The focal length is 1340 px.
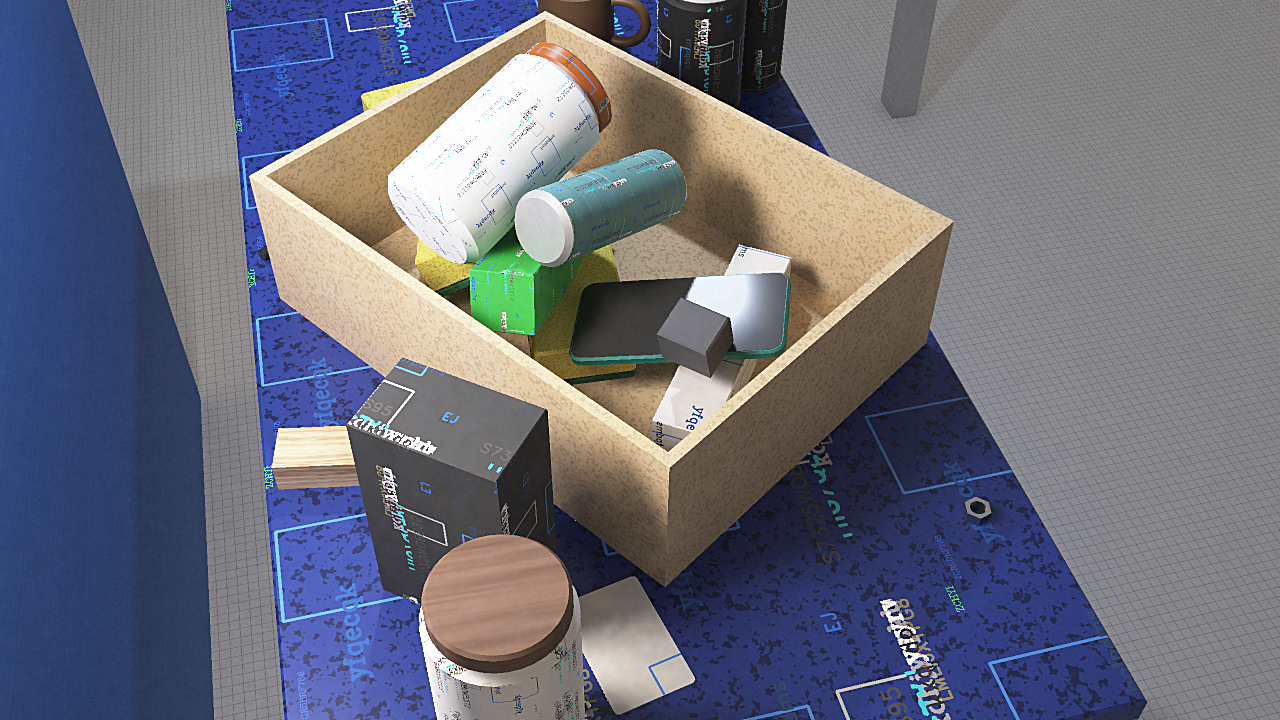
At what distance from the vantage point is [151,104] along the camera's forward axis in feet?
8.876

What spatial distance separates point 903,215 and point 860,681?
33.1 cm

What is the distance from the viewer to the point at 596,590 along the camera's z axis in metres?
0.857

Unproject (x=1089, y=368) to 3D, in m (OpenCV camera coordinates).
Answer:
(0.741, 0.014, 2.210)

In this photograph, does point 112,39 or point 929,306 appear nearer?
point 929,306

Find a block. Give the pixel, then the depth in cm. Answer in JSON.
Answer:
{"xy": [695, 337], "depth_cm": 88.7}

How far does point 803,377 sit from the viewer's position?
0.862m

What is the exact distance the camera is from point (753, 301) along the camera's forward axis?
0.939 meters

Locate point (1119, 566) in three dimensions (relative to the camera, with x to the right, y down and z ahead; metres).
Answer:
(0.692, 0.298, 1.934)

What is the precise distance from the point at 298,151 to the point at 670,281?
0.946 feet

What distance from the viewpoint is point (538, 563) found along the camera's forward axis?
27.09 inches

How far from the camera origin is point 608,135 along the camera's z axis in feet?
3.720

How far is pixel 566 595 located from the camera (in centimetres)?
67.4

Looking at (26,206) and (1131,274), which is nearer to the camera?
(26,206)

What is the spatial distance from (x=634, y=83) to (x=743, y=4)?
0.138 meters

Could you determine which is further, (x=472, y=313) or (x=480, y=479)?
(x=472, y=313)

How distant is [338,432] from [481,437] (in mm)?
219

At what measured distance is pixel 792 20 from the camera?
115.82 inches

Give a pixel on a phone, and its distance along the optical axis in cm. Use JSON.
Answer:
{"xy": [645, 305], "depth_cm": 96.0}
